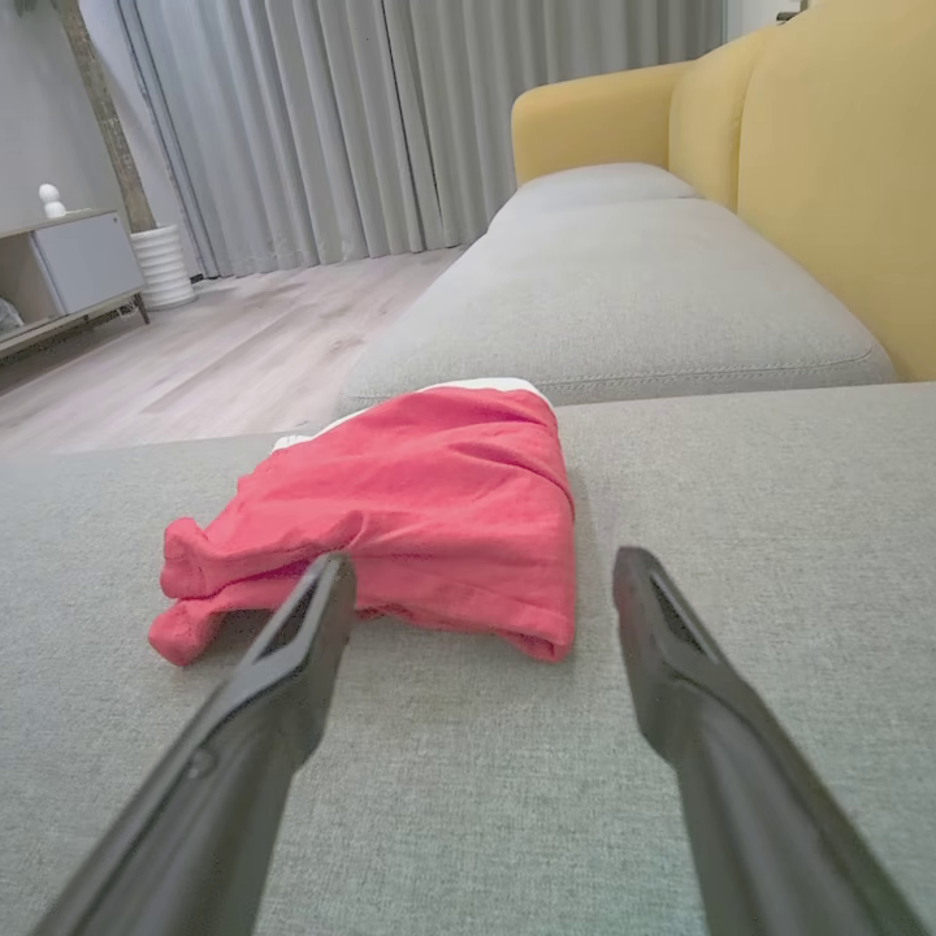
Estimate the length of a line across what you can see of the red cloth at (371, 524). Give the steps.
Physical size ≈ 15.2 cm
Edges: (169, 527), (571, 523)
Size in pixels = sqrt((571 - 169)^2 + (527 - 523)^2) = 402 px
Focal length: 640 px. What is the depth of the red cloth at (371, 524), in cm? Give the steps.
Distance = focal length * physical size / size in pixels = 640 * 15.2 / 402 = 24.2 cm
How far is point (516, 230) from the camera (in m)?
1.24
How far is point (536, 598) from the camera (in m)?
0.21
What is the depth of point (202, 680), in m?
0.24
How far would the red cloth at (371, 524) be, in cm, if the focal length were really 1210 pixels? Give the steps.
Distance = focal length * physical size / size in pixels = 1210 * 15.2 / 402 = 45.8 cm
